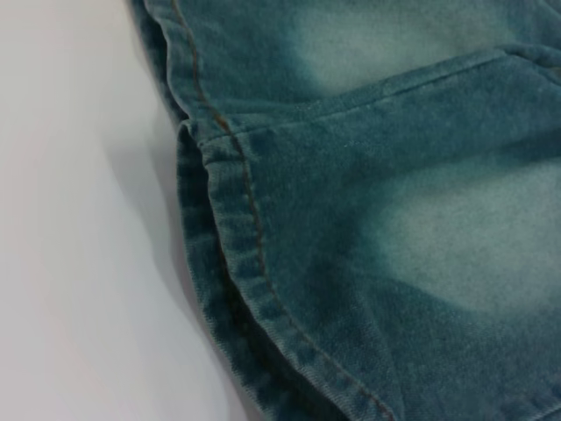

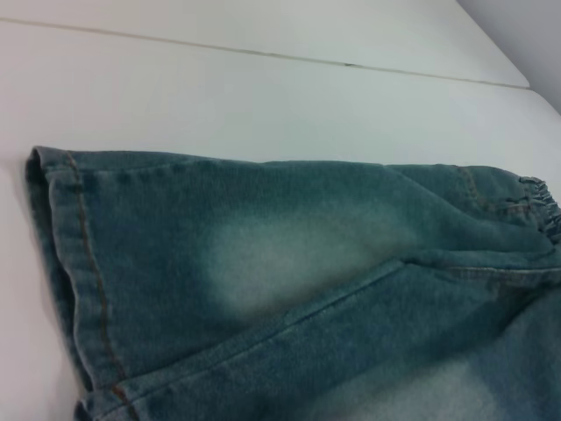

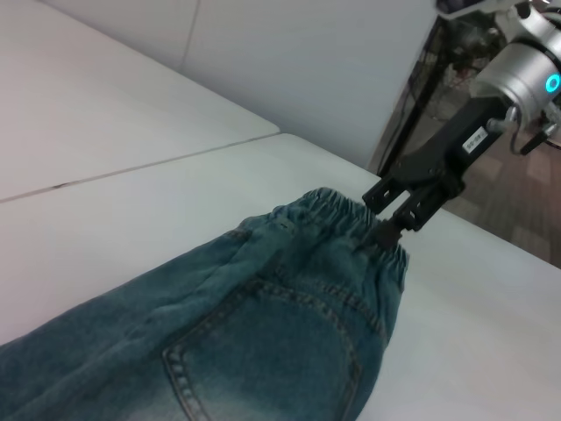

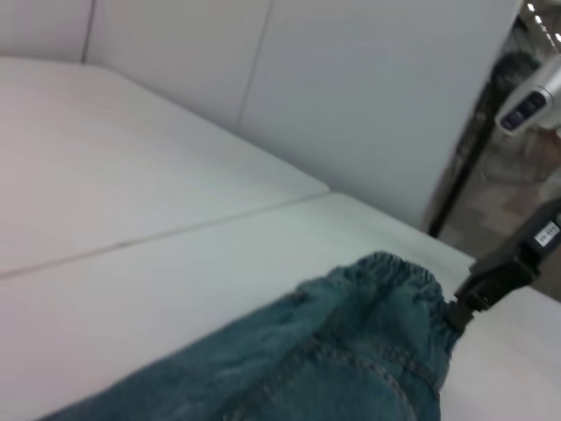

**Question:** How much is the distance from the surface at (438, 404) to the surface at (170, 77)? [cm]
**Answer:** 86.1

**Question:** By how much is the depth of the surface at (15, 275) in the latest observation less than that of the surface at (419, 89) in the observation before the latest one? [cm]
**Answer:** 132.8

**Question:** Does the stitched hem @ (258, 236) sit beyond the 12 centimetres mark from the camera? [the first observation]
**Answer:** yes

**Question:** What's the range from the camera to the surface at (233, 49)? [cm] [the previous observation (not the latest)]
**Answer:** 92.8

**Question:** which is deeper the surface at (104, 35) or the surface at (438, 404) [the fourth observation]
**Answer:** surface at (104, 35)

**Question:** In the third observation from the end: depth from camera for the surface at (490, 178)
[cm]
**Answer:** 51.5

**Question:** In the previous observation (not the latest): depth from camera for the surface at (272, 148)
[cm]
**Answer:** 77.0

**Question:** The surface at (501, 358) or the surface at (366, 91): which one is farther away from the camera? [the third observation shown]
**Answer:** surface at (366, 91)

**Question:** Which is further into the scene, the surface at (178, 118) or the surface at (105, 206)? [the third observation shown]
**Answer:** surface at (178, 118)

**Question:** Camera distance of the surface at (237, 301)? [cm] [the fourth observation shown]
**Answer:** 47.3

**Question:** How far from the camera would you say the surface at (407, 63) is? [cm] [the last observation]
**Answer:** 84.0

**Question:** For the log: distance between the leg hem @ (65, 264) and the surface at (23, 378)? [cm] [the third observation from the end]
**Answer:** 5.6

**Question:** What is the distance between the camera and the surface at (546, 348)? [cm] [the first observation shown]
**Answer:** 26.6

